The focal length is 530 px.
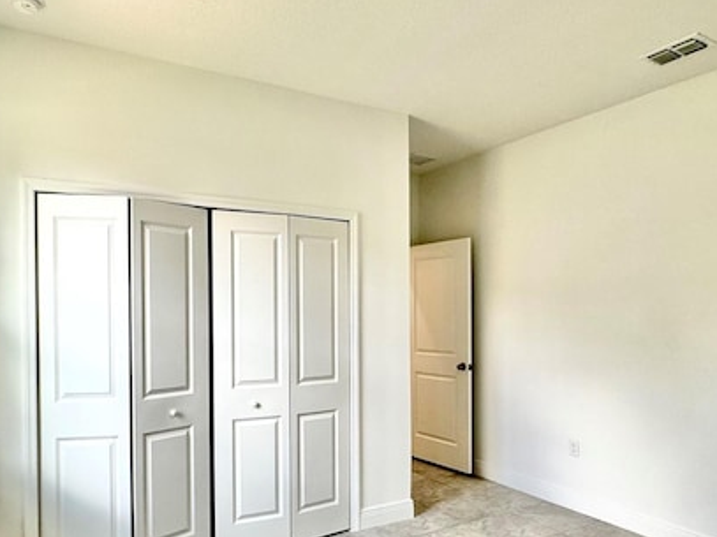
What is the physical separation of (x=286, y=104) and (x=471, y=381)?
2.70 metres

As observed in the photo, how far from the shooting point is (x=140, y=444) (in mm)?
2605

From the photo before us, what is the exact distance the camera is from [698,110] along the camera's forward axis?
3.25 m

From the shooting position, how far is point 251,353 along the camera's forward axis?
307cm

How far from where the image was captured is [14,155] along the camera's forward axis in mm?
2570

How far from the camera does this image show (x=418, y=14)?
2.59 metres

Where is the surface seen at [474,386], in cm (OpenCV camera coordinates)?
(101, 105, 463)

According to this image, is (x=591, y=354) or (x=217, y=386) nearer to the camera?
(x=217, y=386)

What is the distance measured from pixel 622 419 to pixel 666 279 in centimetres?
96

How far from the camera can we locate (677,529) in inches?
124

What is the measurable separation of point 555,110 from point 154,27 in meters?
2.58

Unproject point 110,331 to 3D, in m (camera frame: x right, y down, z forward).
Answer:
(-1.23, 0.32, 2.59)

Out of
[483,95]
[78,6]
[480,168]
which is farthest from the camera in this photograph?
[480,168]

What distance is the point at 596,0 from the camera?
2516 mm

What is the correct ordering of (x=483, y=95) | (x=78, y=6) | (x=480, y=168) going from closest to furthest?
(x=78, y=6) < (x=483, y=95) < (x=480, y=168)

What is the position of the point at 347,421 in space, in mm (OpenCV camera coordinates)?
(-71, 1005, 3398)

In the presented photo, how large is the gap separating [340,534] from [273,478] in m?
0.63

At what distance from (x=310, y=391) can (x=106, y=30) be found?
2.20 m

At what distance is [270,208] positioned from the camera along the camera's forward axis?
3198mm

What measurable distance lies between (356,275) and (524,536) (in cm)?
197

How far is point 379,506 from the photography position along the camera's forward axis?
11.4ft

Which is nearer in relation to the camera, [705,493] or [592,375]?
[705,493]

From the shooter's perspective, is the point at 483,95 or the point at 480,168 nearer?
the point at 483,95
